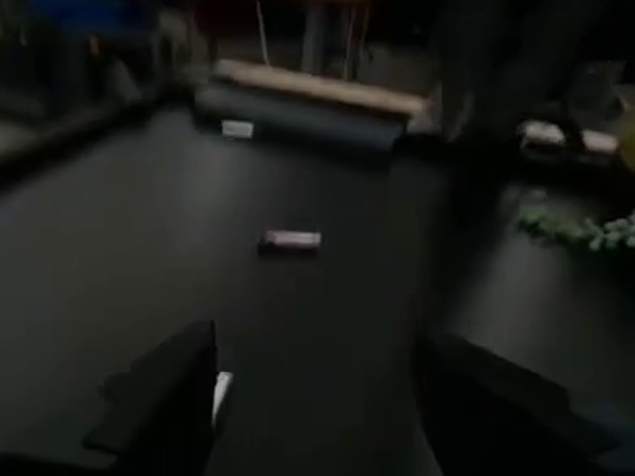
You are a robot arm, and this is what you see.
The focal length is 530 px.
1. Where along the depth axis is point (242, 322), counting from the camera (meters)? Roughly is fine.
Maybe 0.30 m.
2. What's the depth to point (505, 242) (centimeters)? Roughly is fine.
I'd estimate 41 cm.
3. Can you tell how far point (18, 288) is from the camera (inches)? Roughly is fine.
Its depth is about 12 in.
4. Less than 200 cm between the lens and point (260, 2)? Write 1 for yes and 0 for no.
0
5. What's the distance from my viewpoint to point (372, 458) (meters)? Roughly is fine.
Roughly 0.24 m from the viewpoint.
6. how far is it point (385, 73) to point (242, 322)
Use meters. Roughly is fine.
Roughly 3.24 m in a straight line.
